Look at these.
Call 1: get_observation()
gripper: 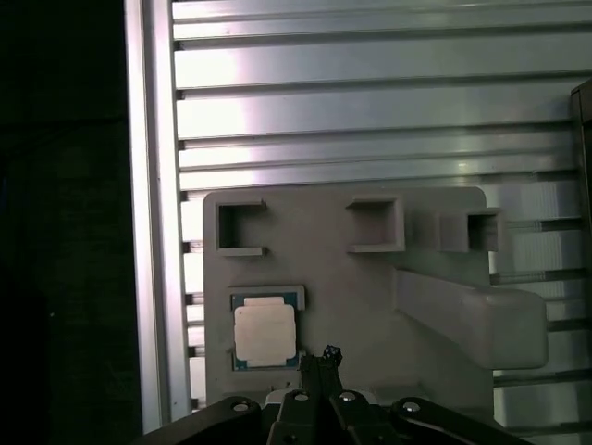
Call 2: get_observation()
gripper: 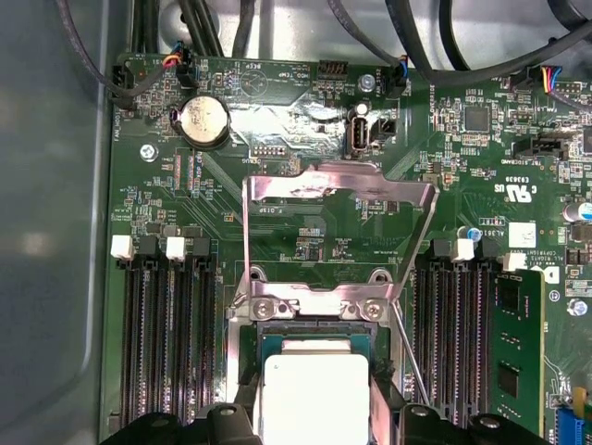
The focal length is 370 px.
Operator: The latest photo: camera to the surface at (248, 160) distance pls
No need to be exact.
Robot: 16 cm.
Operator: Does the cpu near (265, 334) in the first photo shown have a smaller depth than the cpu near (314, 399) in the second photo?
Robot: Nope.
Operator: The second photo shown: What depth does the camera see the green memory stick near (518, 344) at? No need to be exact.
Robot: 14 cm.
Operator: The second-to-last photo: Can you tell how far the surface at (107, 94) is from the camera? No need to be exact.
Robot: 111 cm.
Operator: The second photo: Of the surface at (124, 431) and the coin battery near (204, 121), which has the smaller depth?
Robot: The surface at (124, 431).
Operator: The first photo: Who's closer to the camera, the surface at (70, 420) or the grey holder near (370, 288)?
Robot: The grey holder near (370, 288).
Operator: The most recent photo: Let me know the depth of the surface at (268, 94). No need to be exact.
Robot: 16 cm.
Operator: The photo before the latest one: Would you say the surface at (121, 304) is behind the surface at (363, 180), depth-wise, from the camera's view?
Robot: Yep.
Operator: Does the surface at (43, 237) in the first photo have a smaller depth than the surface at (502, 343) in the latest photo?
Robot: Nope.
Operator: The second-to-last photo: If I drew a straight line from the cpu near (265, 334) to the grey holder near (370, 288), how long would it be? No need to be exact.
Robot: 9 cm.
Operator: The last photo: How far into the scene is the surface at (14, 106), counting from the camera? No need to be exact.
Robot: 10 cm.
